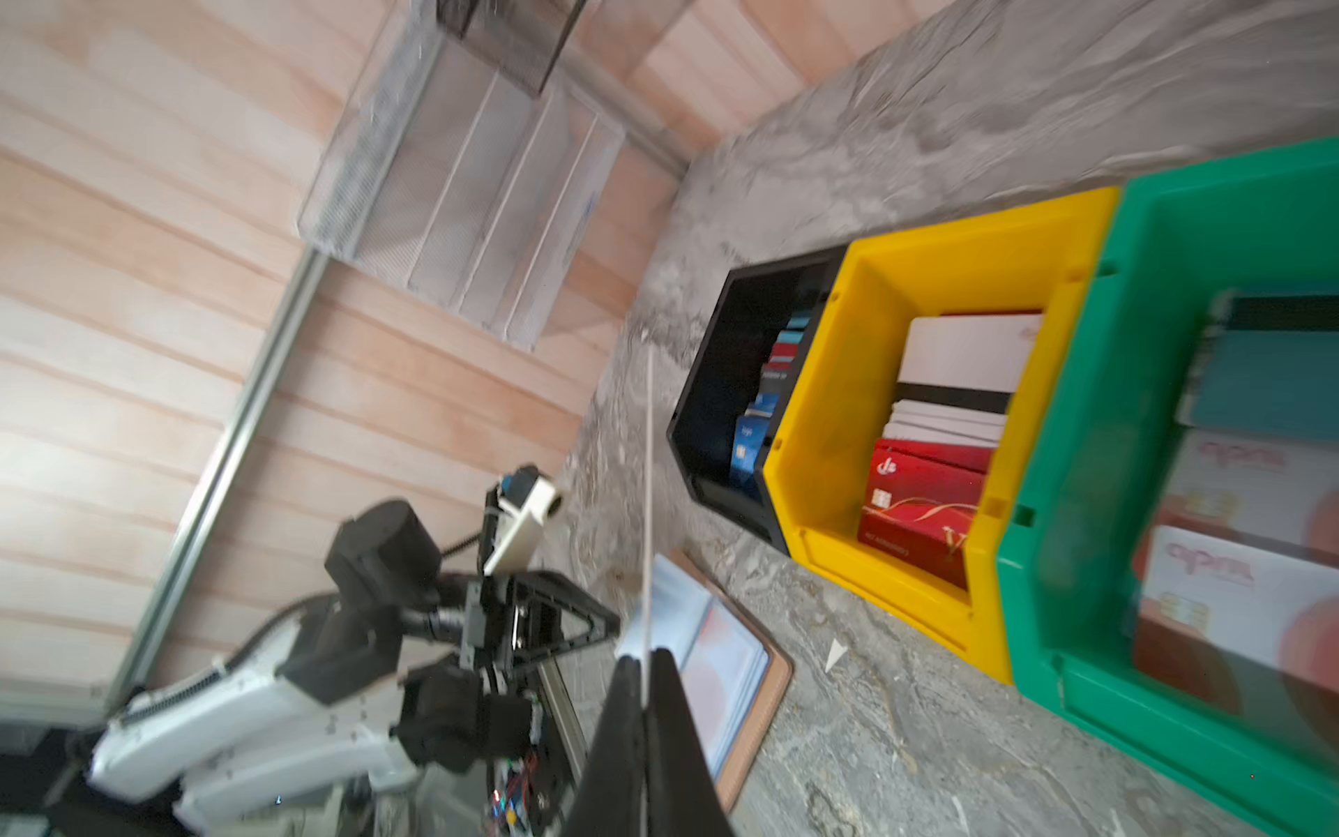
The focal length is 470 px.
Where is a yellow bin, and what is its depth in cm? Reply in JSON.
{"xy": [1015, 259], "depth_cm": 22.0}
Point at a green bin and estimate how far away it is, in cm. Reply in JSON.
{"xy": [1085, 513], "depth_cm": 16.7}
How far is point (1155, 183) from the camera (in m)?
0.17
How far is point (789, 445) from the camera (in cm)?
26.8
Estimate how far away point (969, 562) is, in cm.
17.7
